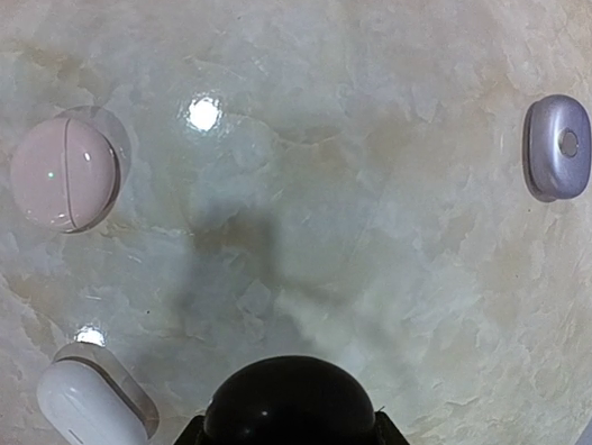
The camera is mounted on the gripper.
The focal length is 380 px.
**Question:** Let me know whether the spot at pixel (434, 344) is farther from the camera than 30 centimeters. Return a boolean.
**Answer:** false

**Question:** I'd like to know the distance between the spot at pixel (434, 344) and the spot at pixel (229, 274). Use centimetres. Just the number.
**Answer:** 12.3

**Question:** Which one is closer to the lens, the spot at pixel (529, 287) or the spot at pixel (229, 274), in this image?
**Answer:** spot at pixel (229, 274)

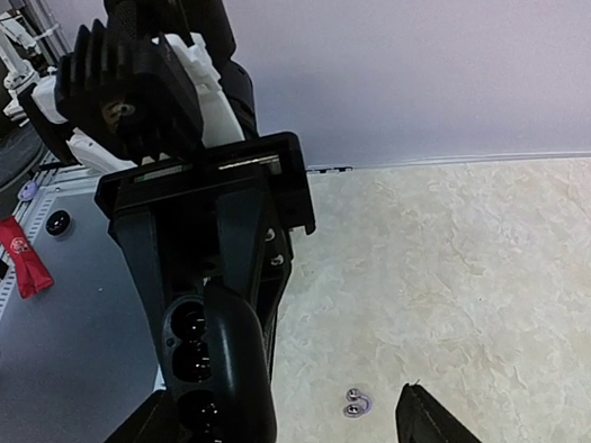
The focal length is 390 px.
**Question:** Let me know whether the spot at pixel (159, 10) is farther from the camera than 30 centimeters. Return a boolean.
**Answer:** false

**Question:** I'd like to know the distance between the spot at pixel (448, 376) and the spot at pixel (6, 92). Use centimetres. Just the number.
**Answer:** 225.6

**Question:** Which one is closer to the lens, the spot at pixel (540, 168) or the spot at pixel (6, 92), in this image?
**Answer:** spot at pixel (540, 168)

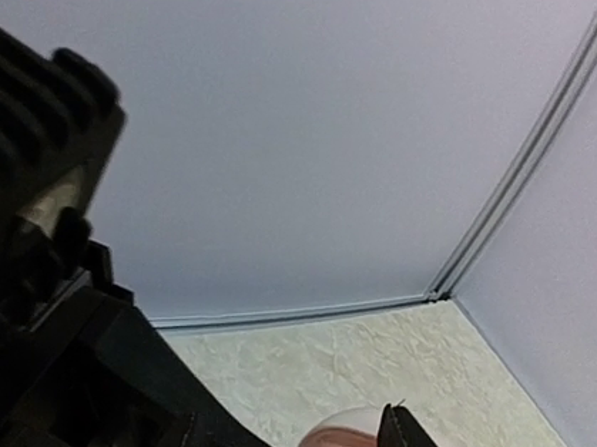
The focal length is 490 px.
**Question:** Let me know whether the spot at pixel (93, 57) is farther from the camera than 59 centimeters. Return a boolean.
**Answer:** false

**Question:** I'd like to know the distance between the spot at pixel (483, 329) and the spot at pixel (93, 57). Use centimetres. Just the number.
**Answer:** 69.5

**Question:** Which one is closer to the lens, the spot at pixel (483, 329) or the spot at pixel (177, 211), in this image?
**Answer:** spot at pixel (177, 211)

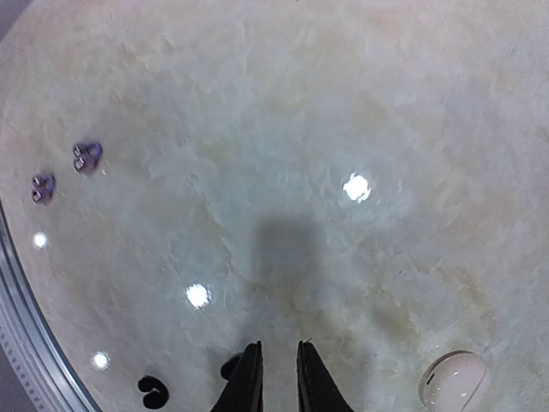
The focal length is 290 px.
**Question:** Let me know whether the spot at pixel (273, 136) is farther from the camera than 9.6 centimeters. Return a boolean.
**Answer:** true

**Question:** I'd like to know the distance between the spot at pixel (336, 155) and the spot at pixel (457, 69). Use centimetres. Just the number.
**Answer:** 11.2

**Question:** Which one is closer to the lens, the spot at pixel (99, 397) or the spot at pixel (419, 77), in this image?
**Answer:** spot at pixel (419, 77)

